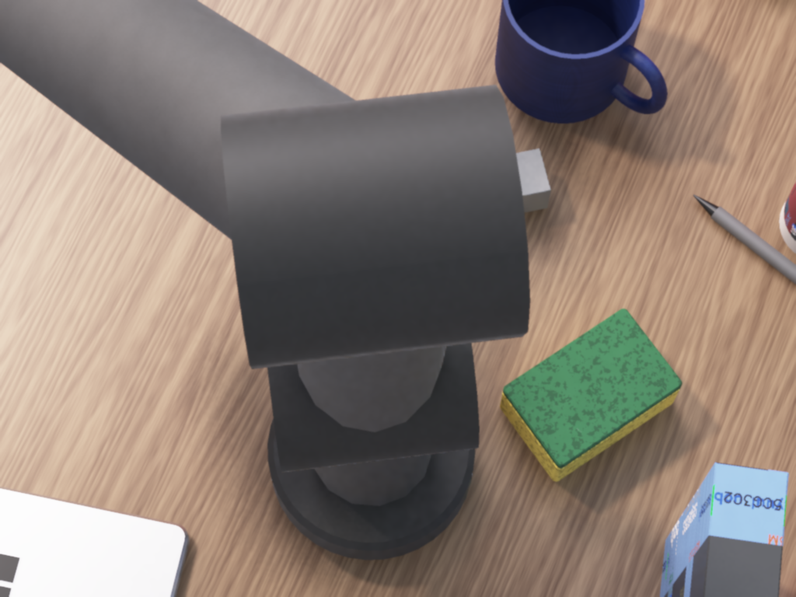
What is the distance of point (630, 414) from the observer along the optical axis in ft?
3.764

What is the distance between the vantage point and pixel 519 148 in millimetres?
1250

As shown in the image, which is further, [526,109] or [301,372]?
[526,109]

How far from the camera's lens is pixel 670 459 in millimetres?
1179

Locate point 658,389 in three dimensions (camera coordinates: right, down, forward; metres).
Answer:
(0.159, 0.056, 1.153)

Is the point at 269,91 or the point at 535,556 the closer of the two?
the point at 269,91

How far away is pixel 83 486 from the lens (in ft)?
3.842

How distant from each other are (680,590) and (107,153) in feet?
1.563

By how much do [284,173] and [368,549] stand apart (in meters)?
0.495

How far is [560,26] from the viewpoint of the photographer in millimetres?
1276

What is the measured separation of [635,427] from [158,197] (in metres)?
0.344

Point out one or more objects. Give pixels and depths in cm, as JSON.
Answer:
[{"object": "mug", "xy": [568, 76], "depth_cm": 119.1}]

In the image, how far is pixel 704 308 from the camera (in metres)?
1.213

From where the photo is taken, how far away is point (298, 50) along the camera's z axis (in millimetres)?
1274

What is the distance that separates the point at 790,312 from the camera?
1212 millimetres

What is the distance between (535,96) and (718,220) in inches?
5.65

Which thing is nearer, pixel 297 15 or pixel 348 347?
pixel 348 347

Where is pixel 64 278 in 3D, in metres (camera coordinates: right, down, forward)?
(-0.215, -0.013, 1.217)
